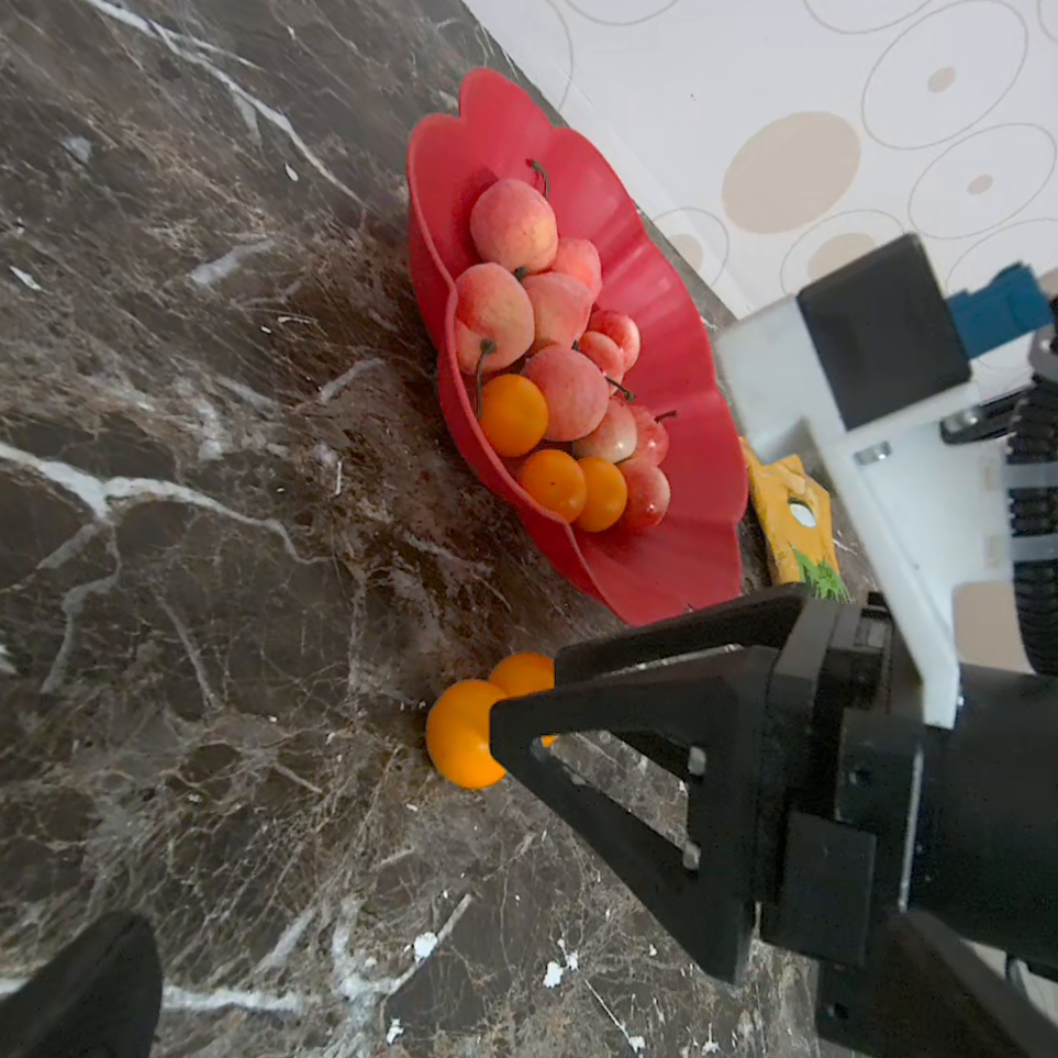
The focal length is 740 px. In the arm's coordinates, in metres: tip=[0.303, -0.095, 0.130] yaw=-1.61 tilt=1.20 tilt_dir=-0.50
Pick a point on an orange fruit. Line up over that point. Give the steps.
Orange fruit: at (460, 756)
Going straight down, the gripper lands at: (105, 965)
Offset right in the image ≈ 0.088 m
Offset up in the image ≈ 0.056 m
Image right, in the arm's axes = (cos(yaw), sin(yaw)) = (cos(-1.61), sin(-1.61)) = (-0.039, -0.999)
Image up, in the arm's axes = (-sin(yaw), cos(yaw)) = (0.999, -0.039)
Move = offset right × image right + offset up × image up = 0.088 × (-0.039, -0.999) + 0.056 × (0.999, -0.039) = (0.053, -0.090) m
New position = tip + move = (0.303, -0.095) + (0.053, -0.090) = (0.356, -0.185) m
Length of the move = √(0.053² + (-0.090)²) = 0.104 m
Lined up already (within 0.02 m)? 0.104 ≥ 0.02, so no
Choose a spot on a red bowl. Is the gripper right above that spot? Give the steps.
Red bowl: at (650, 564)
Going straight down, the gripper lands at: (105, 965)
Offset right in the image ≈ 0.206 m
Offset up in the image ≈ 0.164 m
Image right, in the arm's axes = (cos(yaw), sin(yaw)) = (cos(-1.61), sin(-1.61)) = (-0.039, -0.999)
Image up, in the arm's axes = (-sin(yaw), cos(yaw)) = (0.999, -0.039)
Move = offset right × image right + offset up × image up = 0.206 × (-0.039, -0.999) + 0.164 × (0.999, -0.039) = (0.156, -0.212) m
New position = tip + move = (0.303, -0.095) + (0.156, -0.212) = (0.459, -0.307) m
Length of the move = √(0.156² + (-0.212)²) = 0.263 m
Lined up (within 0.02 m)? 0.263 ≥ 0.02, so no
